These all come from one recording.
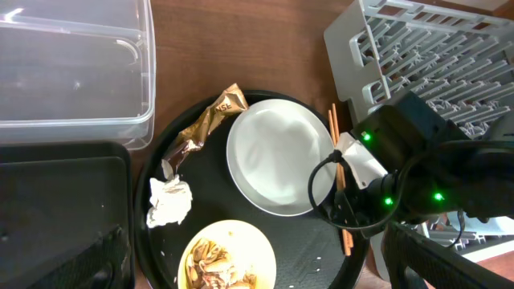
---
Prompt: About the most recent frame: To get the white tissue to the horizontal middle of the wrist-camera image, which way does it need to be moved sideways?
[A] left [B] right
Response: B

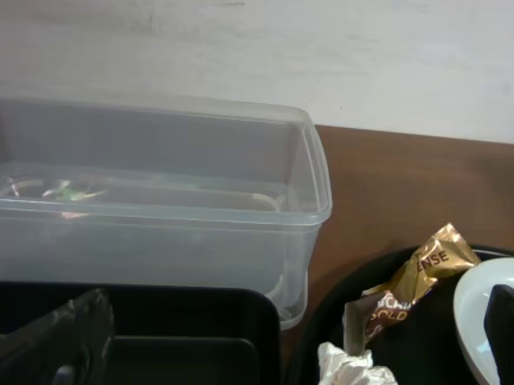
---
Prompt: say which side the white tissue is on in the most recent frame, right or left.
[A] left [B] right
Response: B

